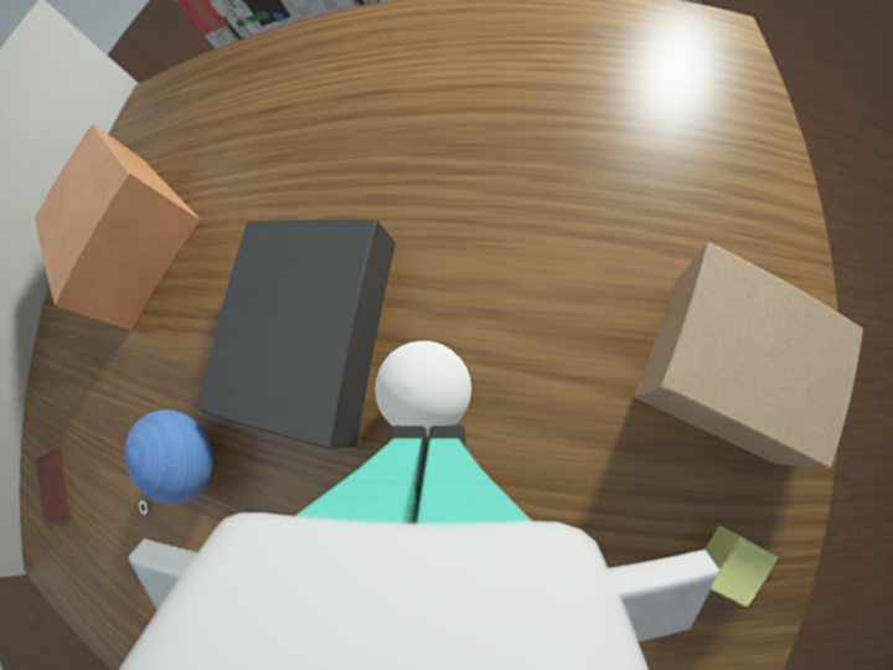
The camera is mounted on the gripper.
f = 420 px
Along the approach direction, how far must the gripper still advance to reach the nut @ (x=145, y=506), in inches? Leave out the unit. 3.7
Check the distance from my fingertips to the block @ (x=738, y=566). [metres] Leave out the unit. 0.153
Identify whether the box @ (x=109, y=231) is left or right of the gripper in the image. left
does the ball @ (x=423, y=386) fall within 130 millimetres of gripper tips yes
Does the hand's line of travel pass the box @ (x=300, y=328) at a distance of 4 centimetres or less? no
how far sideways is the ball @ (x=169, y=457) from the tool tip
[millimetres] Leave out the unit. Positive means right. -145
